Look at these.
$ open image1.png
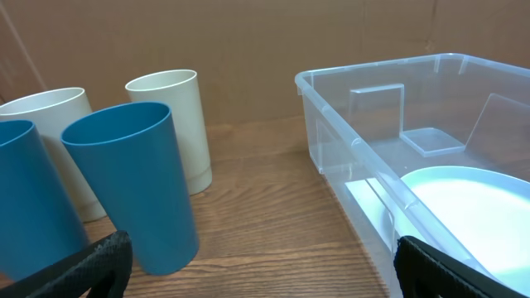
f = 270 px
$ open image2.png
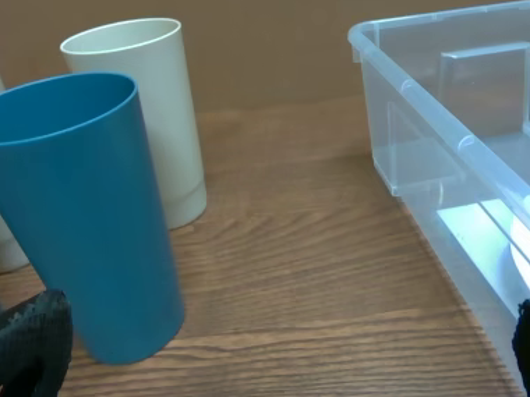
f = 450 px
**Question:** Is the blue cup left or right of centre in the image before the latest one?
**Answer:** left

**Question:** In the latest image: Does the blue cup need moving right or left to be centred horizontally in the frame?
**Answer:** right

